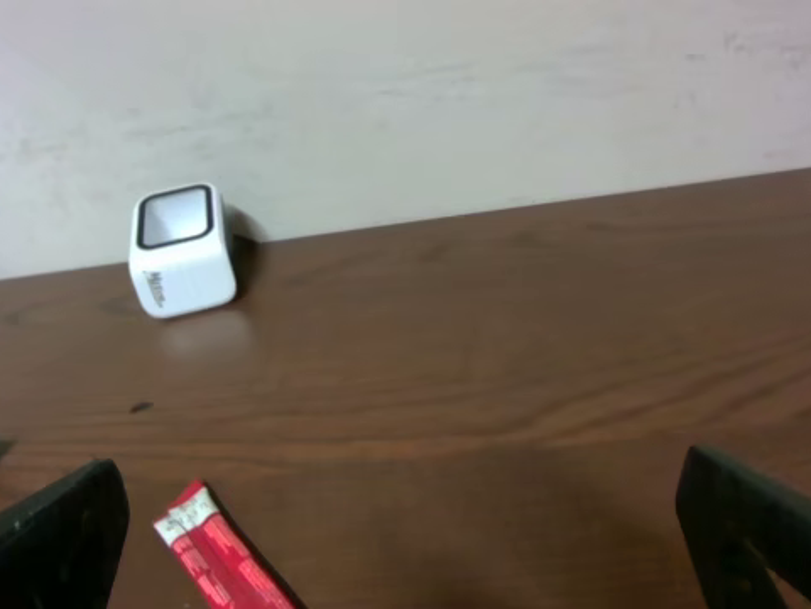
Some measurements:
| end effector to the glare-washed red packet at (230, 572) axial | 11 centimeters |
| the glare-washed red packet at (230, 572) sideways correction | left: 8 centimeters |
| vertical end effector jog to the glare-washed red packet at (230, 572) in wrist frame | down: 15 centimeters |
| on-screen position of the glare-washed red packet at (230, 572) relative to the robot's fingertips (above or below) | below |
